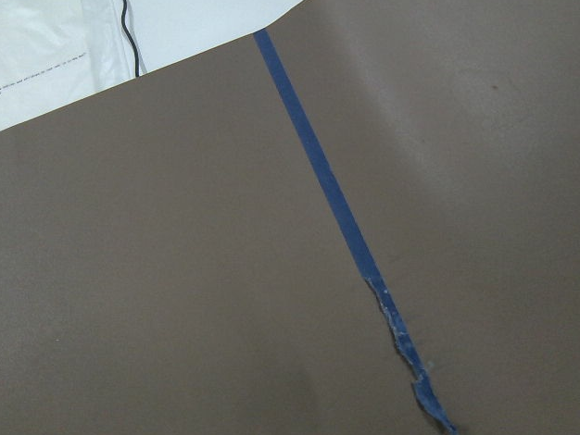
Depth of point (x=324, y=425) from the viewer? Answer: Around 217 mm.
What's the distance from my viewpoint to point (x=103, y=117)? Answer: Estimated at 310 mm.
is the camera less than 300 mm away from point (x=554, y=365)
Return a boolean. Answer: True
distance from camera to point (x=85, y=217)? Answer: It's roughly 282 mm from the lens.
